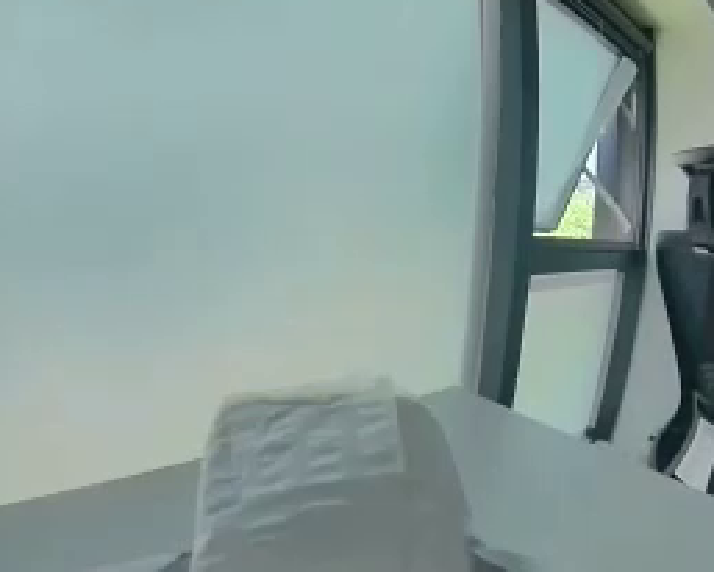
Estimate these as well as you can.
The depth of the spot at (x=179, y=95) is 59.7 centimeters.
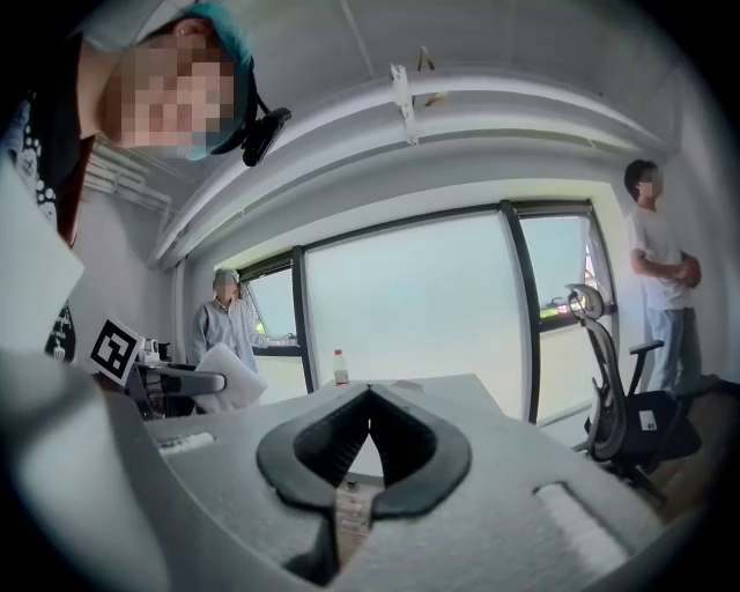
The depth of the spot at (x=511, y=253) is 104.2 centimeters.
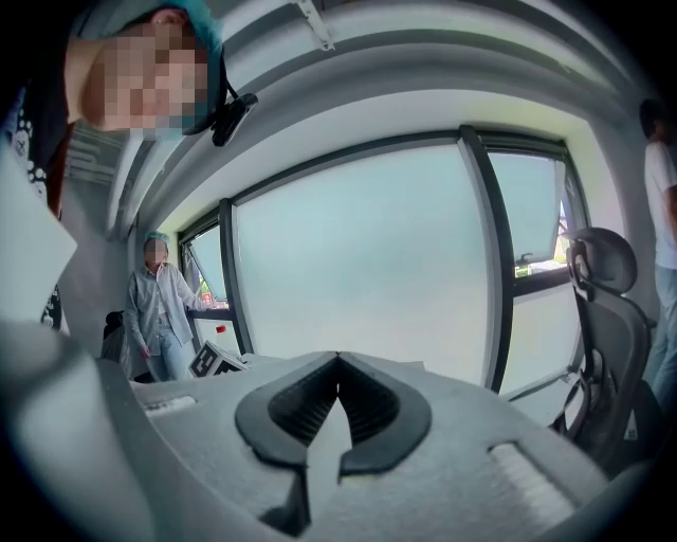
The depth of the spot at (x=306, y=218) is 94.4 centimeters.
